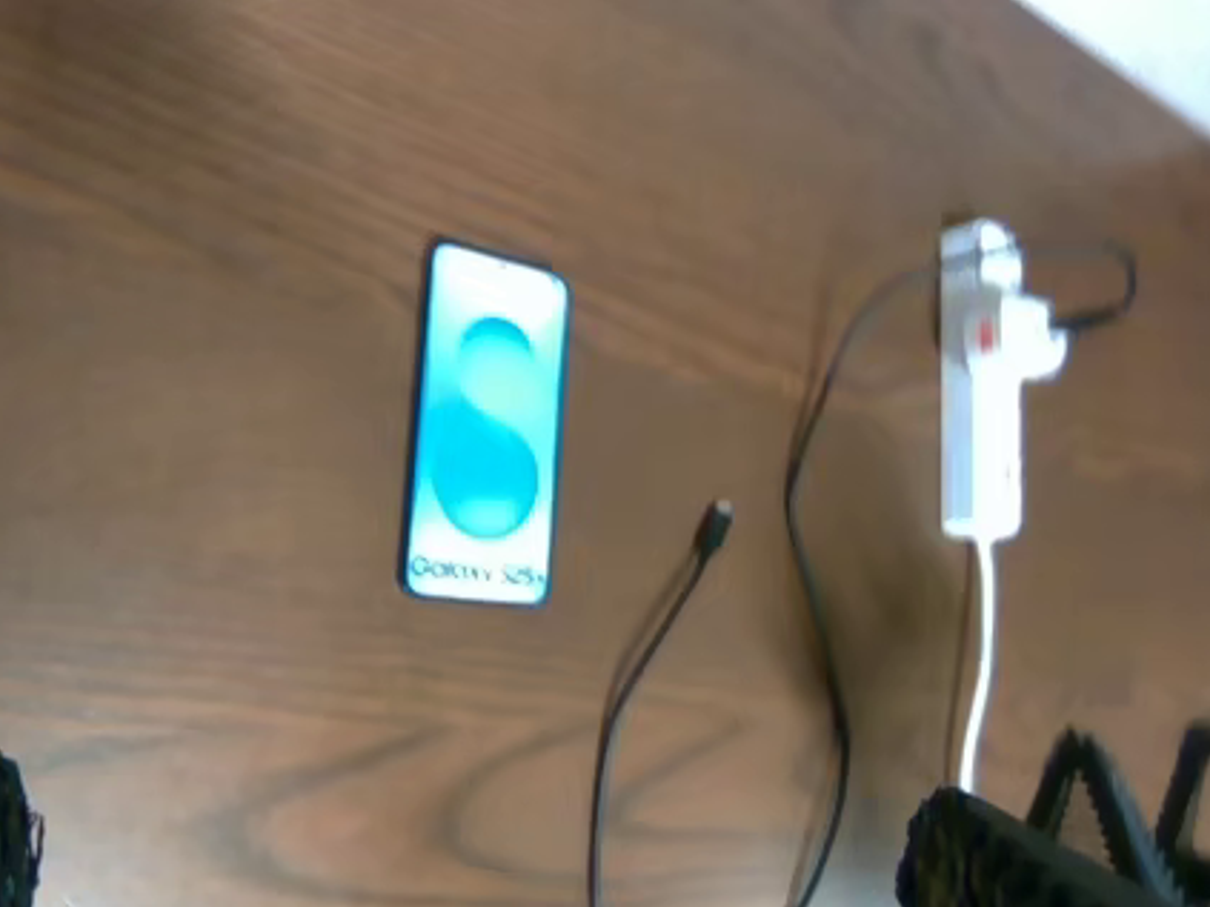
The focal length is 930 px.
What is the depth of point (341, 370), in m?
0.393
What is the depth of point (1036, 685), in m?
0.669
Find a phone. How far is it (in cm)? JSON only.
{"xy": [496, 298], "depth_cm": 42.7}
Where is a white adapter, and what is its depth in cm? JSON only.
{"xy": [996, 339], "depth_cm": 57.5}
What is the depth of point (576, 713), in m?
0.449
